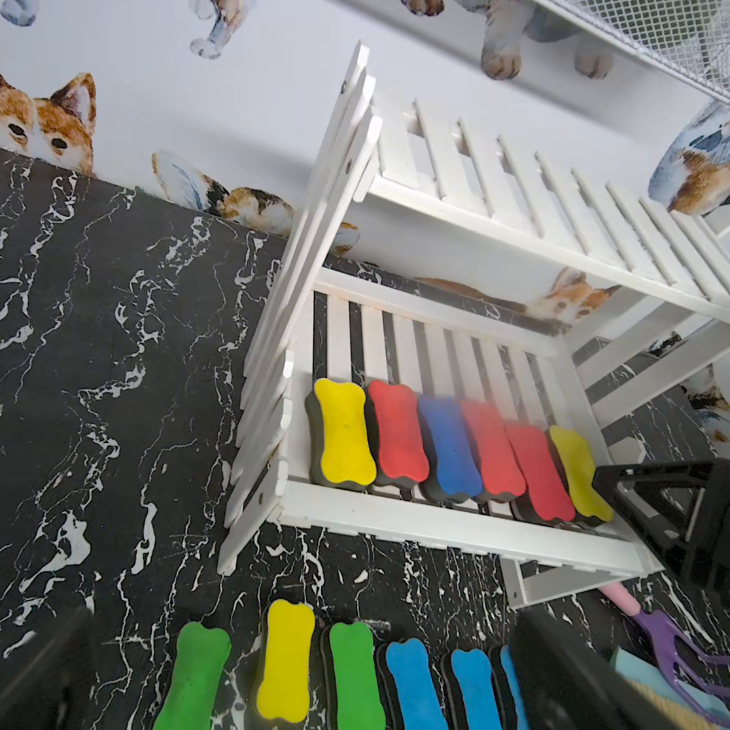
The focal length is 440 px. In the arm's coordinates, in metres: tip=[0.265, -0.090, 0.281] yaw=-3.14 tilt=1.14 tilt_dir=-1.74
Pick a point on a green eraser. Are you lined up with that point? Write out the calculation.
Green eraser: pixel (184, 723)
Spot straight below the gripper: (174, 698)
Offset right in the picture ≈ 0.008 m
Offset up in the picture ≈ -0.012 m
Picture right, in the arm's axes = (cos(yaw), sin(yaw)) = (cos(-3.14), sin(-3.14)) = (-1.000, -0.002)
Picture up, in the arm's axes = (-sin(yaw), cos(yaw)) = (0.002, -1.000)
Move = offset right × picture right + offset up × picture up = 0.008 × (-1.000, -0.002) + (-0.012) × (0.002, -1.000) = (-0.008, 0.012) m
New position = tip + move = (0.265, -0.090) + (-0.008, 0.012) = (0.257, -0.078) m
Length of the move = √((-0.008)² + 0.012²) = 0.014 m
Lined up (within 0.02 m)? 0.014 < 0.02, so yes
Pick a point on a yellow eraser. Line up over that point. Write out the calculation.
Yellow eraser: pixel (284, 698)
Spot straight below the gripper: (174, 698)
Offset right in the picture ≈ 0.076 m
Offset up in the picture ≈ 0.001 m
Picture right, in the arm's axes = (cos(yaw), sin(yaw)) = (cos(-3.14), sin(-3.14)) = (-1.000, -0.002)
Picture up, in the arm's axes = (-sin(yaw), cos(yaw)) = (0.002, -1.000)
Move = offset right × picture right + offset up × picture up = 0.076 × (-1.000, -0.002) + 0.001 × (0.002, -1.000) = (-0.076, -0.001) m
New position = tip + move = (0.265, -0.090) + (-0.076, -0.001) = (0.189, -0.091) m
Length of the move = √((-0.076)² + (-0.001)²) = 0.076 m
Lined up before the move (within 0.02 m)? 0.076 ≥ 0.02, so no
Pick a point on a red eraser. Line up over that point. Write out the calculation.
Red eraser: pixel (550, 500)
Spot straight below the gripper: (174, 698)
Offset right in the picture ≈ 0.224 m
Offset up in the picture ≈ 0.106 m
Picture right, in the arm's axes = (cos(yaw), sin(yaw)) = (cos(-3.14), sin(-3.14)) = (-1.000, -0.002)
Picture up, in the arm's axes = (-sin(yaw), cos(yaw)) = (0.002, -1.000)
Move = offset right × picture right + offset up × picture up = 0.224 × (-1.000, -0.002) + 0.106 × (0.002, -1.000) = (-0.224, -0.106) m
New position = tip + move = (0.265, -0.090) + (-0.224, -0.106) = (0.041, -0.196) m
Length of the move = √((-0.224)² + (-0.106)²) = 0.248 m
Lined up before the move (within 0.02 m)? 0.248 ≥ 0.02, so no
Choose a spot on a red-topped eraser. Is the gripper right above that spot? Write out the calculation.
Red-topped eraser: pixel (393, 399)
Spot straight below the gripper: (174, 698)
Offset right in the picture ≈ 0.108 m
Offset up in the picture ≈ 0.161 m
Picture right, in the arm's axes = (cos(yaw), sin(yaw)) = (cos(-3.14), sin(-3.14)) = (-1.000, -0.002)
Picture up, in the arm's axes = (-sin(yaw), cos(yaw)) = (0.002, -1.000)
Move = offset right × picture right + offset up × picture up = 0.108 × (-1.000, -0.002) + 0.161 × (0.002, -1.000) = (-0.108, -0.161) m
New position = tip + move = (0.265, -0.090) + (-0.108, -0.161) = (0.157, -0.251) m
Length of the move = √((-0.108)² + (-0.161)²) = 0.194 m
Lined up (within 0.02 m)? 0.194 ≥ 0.02, so no
